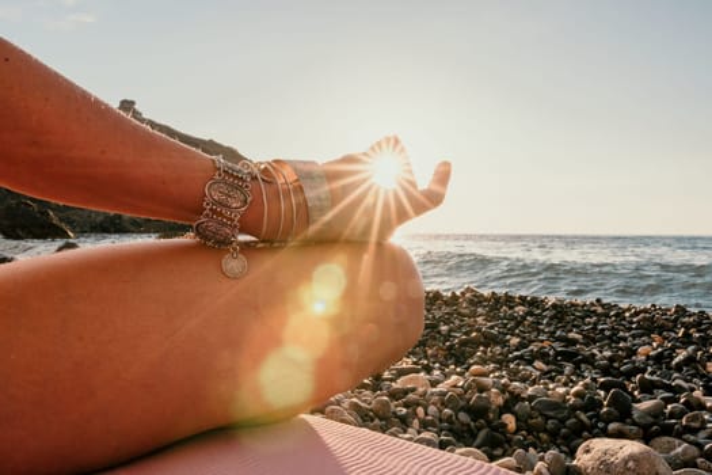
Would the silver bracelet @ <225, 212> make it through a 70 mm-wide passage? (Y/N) Y
